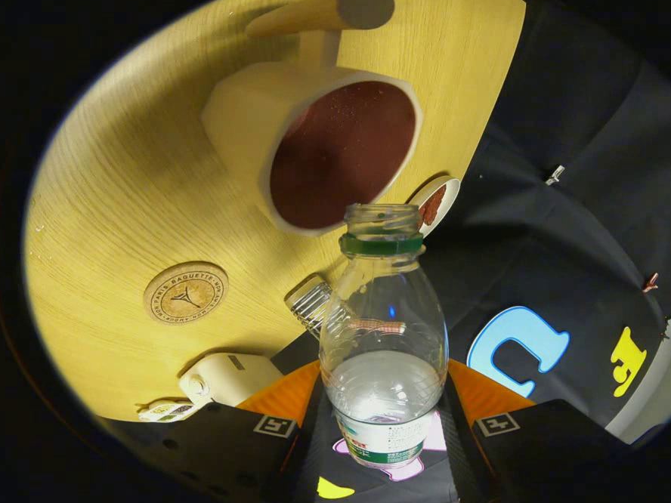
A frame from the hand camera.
**Let me know the depth of the surface at (434, 100). I need it in inches.**
10.9 inches

**which one is more distant the surface at (570, 299) or the surface at (583, 222)**
the surface at (583, 222)

**What distance separates the surface at (390, 390) from the camera, in inches?**
3.5 inches

**Not the pixel distance, the real one: how far is the surface at (583, 222) from the surface at (434, 100), in inches?**
35.4 inches

